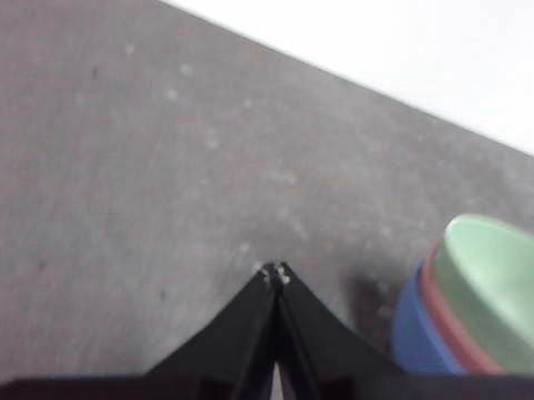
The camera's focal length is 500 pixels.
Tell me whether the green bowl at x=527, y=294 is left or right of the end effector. right
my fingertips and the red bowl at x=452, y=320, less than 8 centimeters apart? nope
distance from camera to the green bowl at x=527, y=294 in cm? 39.3 centimeters
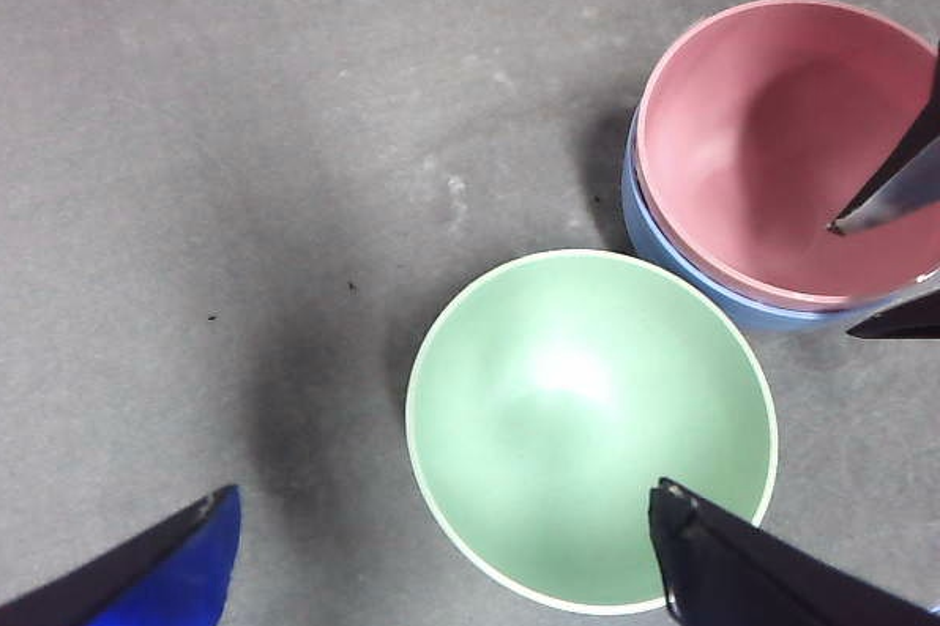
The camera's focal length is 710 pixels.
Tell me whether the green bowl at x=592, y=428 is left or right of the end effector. right
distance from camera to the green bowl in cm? 36.1 centimeters
